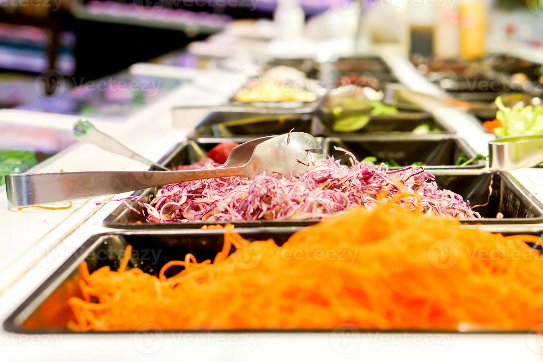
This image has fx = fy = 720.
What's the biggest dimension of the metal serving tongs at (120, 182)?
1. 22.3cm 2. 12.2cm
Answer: 1
